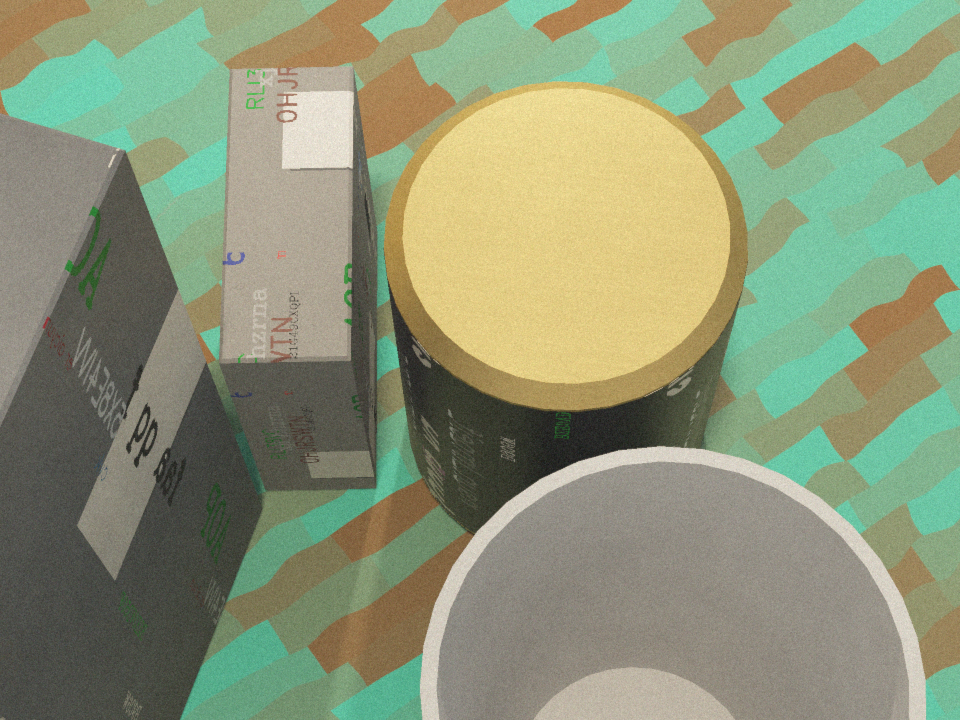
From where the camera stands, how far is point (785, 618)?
405 mm

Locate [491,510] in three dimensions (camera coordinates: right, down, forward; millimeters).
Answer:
(3, 35, 453)

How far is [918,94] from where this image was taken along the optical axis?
0.53m

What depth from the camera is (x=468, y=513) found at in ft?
1.53

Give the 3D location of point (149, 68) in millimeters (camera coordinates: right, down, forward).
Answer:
(-91, -80, 535)

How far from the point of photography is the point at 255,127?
429mm

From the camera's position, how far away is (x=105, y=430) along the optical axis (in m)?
0.34

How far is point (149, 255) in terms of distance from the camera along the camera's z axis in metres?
0.34

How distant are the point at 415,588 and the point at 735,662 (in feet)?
0.28

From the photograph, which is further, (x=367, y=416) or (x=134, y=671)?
(x=367, y=416)

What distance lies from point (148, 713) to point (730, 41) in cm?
24.1

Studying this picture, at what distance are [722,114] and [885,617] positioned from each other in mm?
202

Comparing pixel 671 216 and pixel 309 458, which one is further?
pixel 309 458

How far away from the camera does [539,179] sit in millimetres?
397

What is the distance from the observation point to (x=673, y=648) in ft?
1.48

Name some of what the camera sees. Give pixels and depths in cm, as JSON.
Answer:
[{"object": "can", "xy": [558, 287], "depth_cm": 38.8}]

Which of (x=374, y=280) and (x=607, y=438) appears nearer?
(x=607, y=438)

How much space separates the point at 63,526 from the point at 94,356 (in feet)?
0.11
